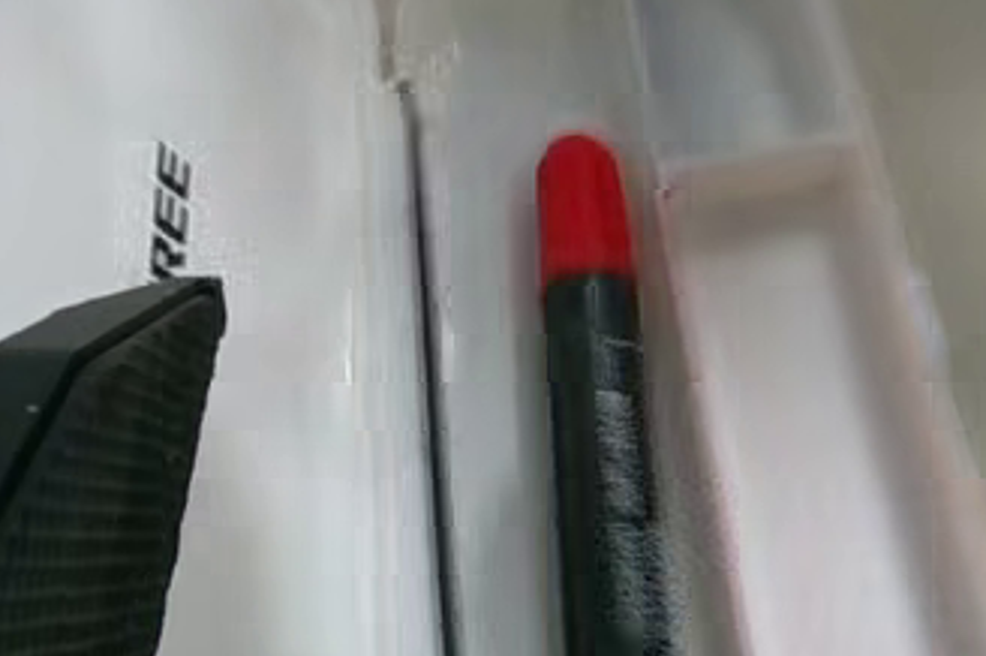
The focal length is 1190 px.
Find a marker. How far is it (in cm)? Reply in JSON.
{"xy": [617, 630], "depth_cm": 17.9}
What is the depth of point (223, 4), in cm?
20.9
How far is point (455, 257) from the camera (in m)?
0.234
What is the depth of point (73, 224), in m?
0.159
